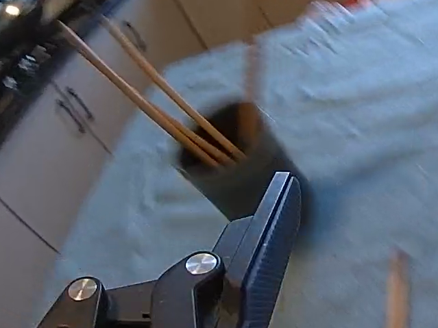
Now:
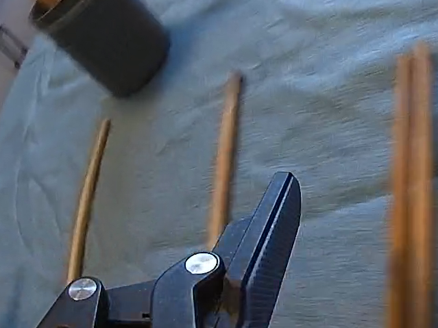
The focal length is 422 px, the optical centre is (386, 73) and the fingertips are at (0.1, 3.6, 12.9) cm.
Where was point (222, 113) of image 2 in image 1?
[385, 285]
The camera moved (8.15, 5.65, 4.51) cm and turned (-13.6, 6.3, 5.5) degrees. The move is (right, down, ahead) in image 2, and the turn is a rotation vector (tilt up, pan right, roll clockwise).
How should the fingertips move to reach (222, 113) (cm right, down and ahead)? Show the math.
Same point in image 1: (385, 285)
Lens distortion: too large to triangulate
Depth by eye ≈ 24.4 cm
Right of the camera ≈ -10.1 cm
Down from the camera ≈ 2.4 cm
Offset = (right, down, depth) - fingertips = (-10.1, 2.4, 24.4) - (0.1, 3.6, 12.9) = (-10.2, -1.2, 11.5) cm
Between the fingers? no
